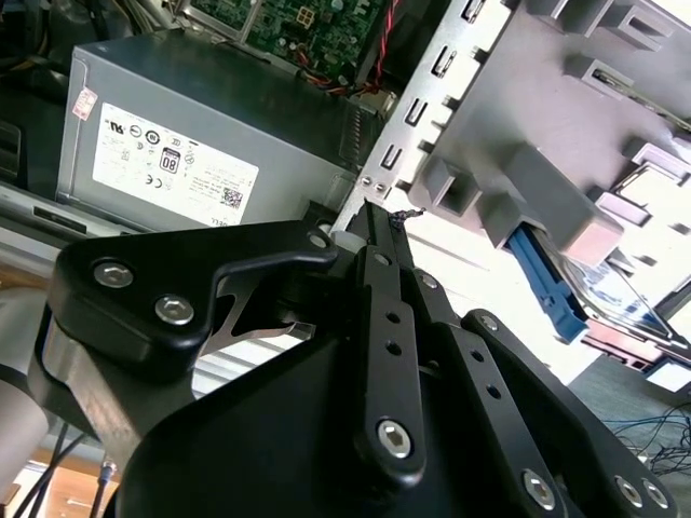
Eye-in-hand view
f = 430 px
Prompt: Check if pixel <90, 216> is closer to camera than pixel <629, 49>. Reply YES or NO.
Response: YES

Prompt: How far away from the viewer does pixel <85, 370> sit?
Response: Approx. 7 cm

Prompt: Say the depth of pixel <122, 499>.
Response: Approx. 5 cm

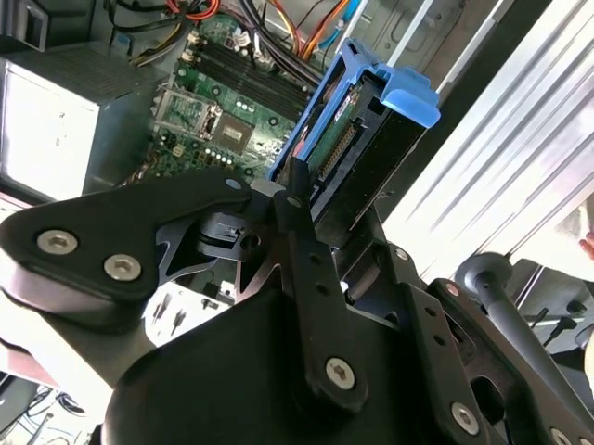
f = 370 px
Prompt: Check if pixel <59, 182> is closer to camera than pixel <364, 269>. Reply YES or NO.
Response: NO

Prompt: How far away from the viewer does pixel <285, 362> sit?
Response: Approx. 7 cm

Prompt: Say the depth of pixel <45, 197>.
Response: Approx. 36 cm

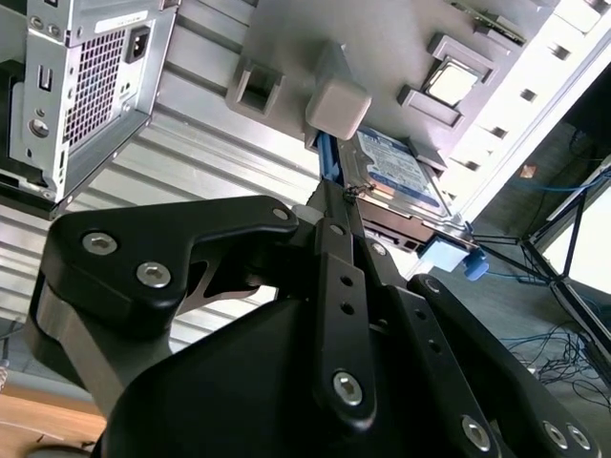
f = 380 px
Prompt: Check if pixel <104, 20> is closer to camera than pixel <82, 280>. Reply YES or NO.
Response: NO

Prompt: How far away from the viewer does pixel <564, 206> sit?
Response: Approx. 108 cm

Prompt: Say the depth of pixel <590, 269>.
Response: Approx. 137 cm

